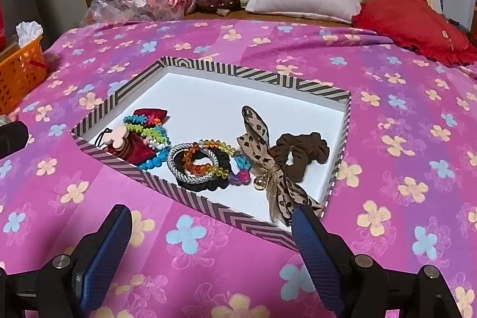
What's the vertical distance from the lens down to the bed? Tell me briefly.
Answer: The camera is at 22.6 cm.
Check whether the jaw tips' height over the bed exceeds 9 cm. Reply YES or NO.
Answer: YES
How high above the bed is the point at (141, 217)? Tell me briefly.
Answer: Its height is 0.0 cm.
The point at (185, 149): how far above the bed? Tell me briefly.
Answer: Its height is 1.7 cm.
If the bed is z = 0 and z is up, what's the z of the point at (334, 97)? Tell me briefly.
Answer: It's 2.3 cm up.
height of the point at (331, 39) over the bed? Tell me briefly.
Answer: Its height is 2.0 cm.
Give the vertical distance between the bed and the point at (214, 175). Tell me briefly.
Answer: Its height is 1.6 cm.
